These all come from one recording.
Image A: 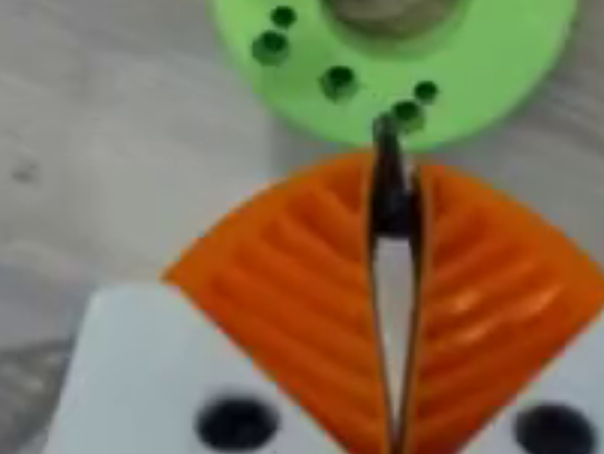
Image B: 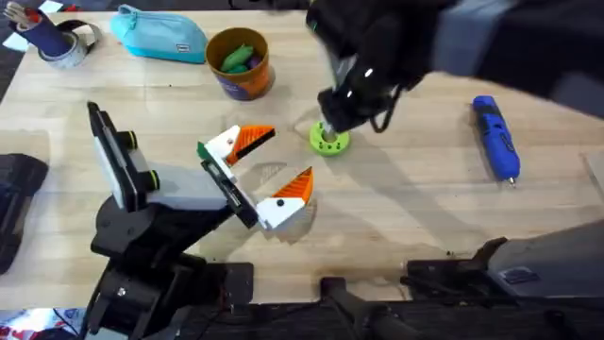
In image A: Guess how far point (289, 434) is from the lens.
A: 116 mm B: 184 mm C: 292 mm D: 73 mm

A

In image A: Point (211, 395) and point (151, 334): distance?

13 mm

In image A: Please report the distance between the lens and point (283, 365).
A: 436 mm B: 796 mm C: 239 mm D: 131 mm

D

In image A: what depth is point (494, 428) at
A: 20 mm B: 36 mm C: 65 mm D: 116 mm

D

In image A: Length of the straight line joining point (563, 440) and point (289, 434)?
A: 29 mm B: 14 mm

A

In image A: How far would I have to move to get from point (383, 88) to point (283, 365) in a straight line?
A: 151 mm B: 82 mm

A

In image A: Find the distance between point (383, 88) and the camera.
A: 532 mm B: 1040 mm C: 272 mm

C

